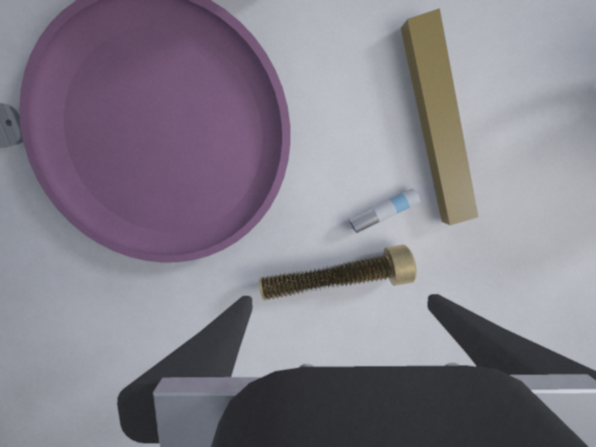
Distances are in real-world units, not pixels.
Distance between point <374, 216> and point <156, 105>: 148 mm
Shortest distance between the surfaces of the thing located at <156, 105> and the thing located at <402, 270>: 27 mm
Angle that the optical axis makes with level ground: 78°
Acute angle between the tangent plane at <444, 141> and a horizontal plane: 0°
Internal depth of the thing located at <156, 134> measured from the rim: 9 mm
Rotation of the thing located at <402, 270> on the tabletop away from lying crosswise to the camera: 10°
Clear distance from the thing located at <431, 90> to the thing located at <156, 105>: 75 mm
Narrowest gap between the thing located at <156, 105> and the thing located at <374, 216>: 49 mm
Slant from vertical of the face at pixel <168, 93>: 90°
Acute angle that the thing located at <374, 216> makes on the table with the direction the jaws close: 26°
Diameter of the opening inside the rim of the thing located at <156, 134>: 146 mm
